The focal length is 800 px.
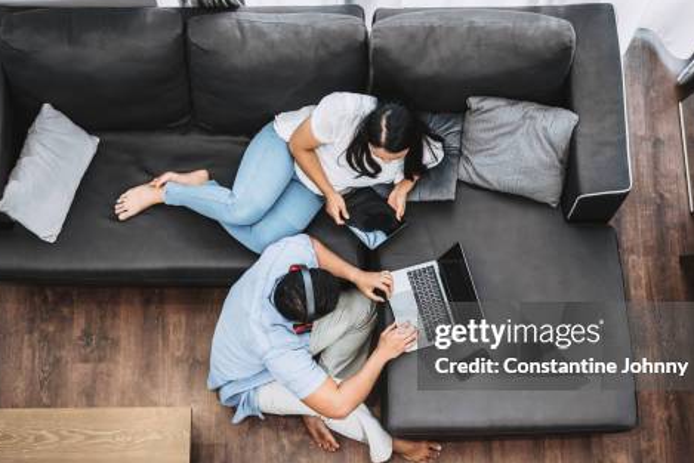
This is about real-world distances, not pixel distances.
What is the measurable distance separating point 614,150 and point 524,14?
20.1 inches

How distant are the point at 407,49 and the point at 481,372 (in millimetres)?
1031

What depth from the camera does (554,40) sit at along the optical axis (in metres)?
2.48

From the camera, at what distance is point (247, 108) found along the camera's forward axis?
8.66 ft

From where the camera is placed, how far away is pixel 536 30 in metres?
2.48

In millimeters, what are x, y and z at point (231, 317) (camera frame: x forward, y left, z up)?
(2395, 349, -259)

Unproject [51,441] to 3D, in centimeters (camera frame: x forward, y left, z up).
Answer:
(232, 87, -62)

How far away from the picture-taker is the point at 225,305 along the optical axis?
2474 millimetres

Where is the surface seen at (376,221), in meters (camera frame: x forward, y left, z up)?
(2.59, -0.10, 0.03)

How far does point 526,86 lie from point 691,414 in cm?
132

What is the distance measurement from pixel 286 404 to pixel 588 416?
0.96 metres

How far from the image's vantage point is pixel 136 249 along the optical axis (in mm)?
2582

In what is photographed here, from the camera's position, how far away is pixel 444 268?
8.40ft

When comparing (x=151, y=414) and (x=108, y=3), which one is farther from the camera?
(x=108, y=3)

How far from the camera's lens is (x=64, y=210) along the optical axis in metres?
2.59

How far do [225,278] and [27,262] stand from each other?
632mm

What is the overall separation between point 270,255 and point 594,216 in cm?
107

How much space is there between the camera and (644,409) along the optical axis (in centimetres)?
285

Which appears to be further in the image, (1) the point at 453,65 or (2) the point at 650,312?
(2) the point at 650,312

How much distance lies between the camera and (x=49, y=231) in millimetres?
2548
